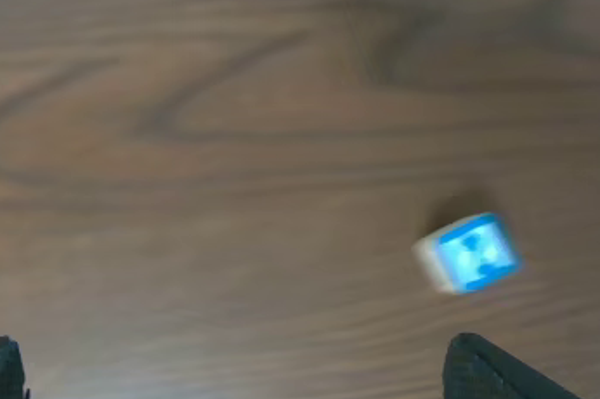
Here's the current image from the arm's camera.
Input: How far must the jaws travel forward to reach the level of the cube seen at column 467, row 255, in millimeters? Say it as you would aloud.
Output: one hundred sixty-two millimetres
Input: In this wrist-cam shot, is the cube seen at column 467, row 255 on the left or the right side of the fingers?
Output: right
